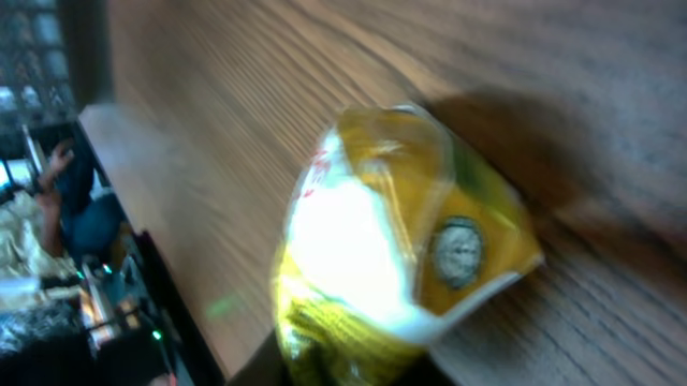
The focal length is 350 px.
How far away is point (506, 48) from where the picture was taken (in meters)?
0.09

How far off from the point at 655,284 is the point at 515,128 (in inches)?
1.96

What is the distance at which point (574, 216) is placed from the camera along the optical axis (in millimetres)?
91

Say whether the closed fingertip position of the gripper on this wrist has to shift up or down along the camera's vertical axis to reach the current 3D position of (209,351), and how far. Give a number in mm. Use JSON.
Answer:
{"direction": "down", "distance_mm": 134}

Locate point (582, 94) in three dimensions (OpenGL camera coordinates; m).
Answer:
(0.059, 0.023, -0.084)

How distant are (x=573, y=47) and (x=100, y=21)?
1.497 ft

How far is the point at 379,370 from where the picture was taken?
0.238 feet

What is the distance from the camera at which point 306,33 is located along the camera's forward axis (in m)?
0.15

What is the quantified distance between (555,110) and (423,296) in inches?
2.35

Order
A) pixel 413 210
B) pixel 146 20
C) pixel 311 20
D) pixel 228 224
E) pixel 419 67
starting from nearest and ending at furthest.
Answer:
1. pixel 413 210
2. pixel 419 67
3. pixel 311 20
4. pixel 228 224
5. pixel 146 20

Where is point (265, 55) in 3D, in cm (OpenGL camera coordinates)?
(-3.7, 6.8, -17.4)

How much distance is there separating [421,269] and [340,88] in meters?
0.09

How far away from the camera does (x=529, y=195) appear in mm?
98

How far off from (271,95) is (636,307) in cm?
16.3

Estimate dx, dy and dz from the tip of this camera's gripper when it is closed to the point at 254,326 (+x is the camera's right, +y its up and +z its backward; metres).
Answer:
(-0.065, -0.068, -0.168)

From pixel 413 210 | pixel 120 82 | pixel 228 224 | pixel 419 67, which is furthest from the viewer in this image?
pixel 120 82

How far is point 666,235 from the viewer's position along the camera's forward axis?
0.08 metres

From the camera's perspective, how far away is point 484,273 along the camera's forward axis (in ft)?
0.26

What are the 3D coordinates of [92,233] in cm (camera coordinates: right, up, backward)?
(-102.2, -17.3, -142.4)

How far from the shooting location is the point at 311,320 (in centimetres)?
7.6

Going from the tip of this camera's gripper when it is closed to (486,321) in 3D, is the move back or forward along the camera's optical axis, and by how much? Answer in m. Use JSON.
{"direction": "forward", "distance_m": 0.022}

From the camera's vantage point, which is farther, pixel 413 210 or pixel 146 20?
pixel 146 20

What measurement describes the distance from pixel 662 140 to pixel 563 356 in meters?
0.05

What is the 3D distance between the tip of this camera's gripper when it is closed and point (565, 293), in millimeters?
64

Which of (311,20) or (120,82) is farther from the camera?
(120,82)

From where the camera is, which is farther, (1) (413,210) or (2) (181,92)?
(2) (181,92)

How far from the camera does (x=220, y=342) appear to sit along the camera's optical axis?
33.5cm
